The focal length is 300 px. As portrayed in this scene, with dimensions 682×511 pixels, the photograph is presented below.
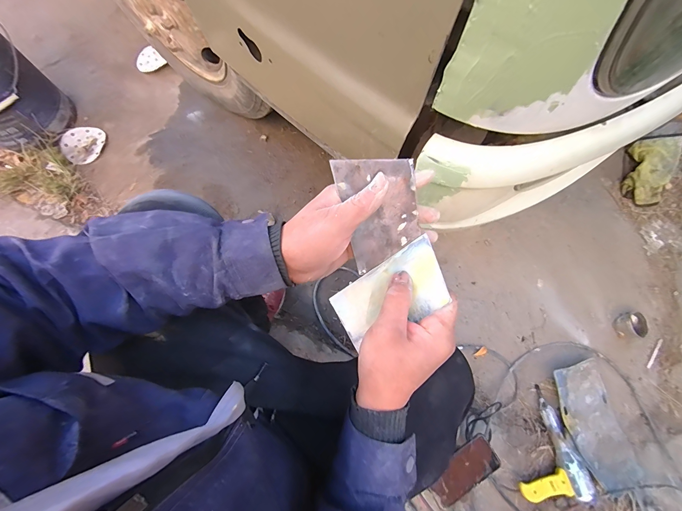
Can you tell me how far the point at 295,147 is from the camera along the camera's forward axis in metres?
1.006

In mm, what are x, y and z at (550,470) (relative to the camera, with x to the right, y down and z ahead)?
(494, 509, 708)

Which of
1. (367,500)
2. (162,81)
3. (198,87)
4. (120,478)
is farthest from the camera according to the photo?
(162,81)

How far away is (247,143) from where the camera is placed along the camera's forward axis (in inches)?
41.11

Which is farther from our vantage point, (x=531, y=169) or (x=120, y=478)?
(x=531, y=169)

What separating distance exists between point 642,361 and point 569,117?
0.898 metres

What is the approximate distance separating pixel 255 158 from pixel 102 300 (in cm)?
82.4

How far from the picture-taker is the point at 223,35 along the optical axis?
3.618 ft

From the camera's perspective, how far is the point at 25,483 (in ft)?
0.519

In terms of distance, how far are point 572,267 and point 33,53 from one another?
2.004 m

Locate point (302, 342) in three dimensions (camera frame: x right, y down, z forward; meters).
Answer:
(-0.103, 0.234, 0.802)

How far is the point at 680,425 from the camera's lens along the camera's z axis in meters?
0.756

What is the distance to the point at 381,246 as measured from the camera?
325mm

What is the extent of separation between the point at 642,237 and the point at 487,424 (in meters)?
0.752

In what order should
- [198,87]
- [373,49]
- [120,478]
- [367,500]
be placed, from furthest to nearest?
[373,49], [198,87], [367,500], [120,478]

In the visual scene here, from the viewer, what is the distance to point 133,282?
274 mm

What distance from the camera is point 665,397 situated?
0.783 metres

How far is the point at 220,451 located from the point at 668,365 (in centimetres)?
114.1

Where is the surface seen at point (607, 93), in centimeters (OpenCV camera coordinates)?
(23.6, -14.3, 26.7)

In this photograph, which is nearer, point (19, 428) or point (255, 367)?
point (19, 428)

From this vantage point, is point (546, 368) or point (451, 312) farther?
point (546, 368)

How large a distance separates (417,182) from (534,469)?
81.8cm

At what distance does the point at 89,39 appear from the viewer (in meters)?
1.142
